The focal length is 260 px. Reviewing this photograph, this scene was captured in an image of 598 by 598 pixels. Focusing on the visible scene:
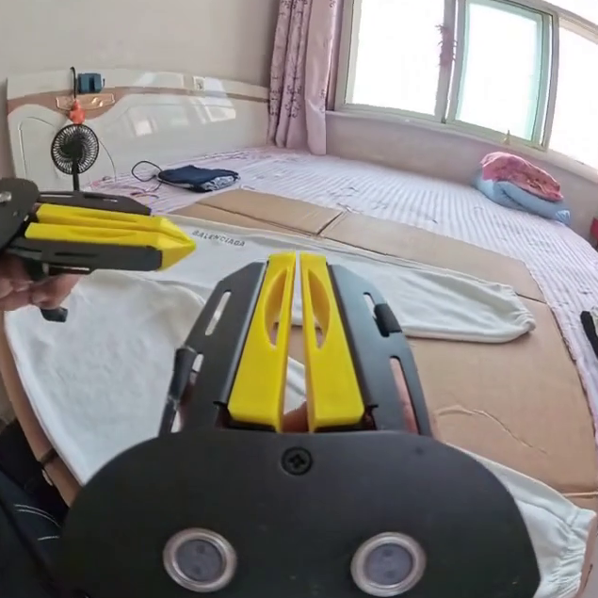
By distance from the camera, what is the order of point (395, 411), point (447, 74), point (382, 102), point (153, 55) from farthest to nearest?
1. point (382, 102)
2. point (447, 74)
3. point (153, 55)
4. point (395, 411)

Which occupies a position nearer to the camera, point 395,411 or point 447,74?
point 395,411

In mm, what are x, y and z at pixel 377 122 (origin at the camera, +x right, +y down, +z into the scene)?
(748, -1623, 2051)

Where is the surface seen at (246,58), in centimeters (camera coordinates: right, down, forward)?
(-52.4, -227.1, 182.6)

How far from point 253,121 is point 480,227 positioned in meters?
2.256

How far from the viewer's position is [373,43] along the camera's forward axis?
186.8 cm

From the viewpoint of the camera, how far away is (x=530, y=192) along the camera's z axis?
4.447 ft

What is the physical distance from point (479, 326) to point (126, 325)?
698 mm

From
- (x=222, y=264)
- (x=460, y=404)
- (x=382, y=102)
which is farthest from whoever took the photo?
(x=382, y=102)

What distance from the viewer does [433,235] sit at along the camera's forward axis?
90.8 centimetres

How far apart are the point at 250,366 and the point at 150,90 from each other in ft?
7.158

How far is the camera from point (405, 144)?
2.063 meters

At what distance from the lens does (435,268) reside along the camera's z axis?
0.697 m

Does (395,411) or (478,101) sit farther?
(478,101)

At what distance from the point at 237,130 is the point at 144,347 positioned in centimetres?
240.1

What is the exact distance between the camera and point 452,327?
500mm

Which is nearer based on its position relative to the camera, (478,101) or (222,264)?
(222,264)

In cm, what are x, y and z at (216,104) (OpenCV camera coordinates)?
(-73.0, -164.5, 180.1)

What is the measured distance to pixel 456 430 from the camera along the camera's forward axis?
328 millimetres

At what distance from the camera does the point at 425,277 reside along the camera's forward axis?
2.129 ft

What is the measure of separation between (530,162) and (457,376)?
2526 mm

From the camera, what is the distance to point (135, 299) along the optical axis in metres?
0.452

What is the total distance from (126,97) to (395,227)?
1.887 m
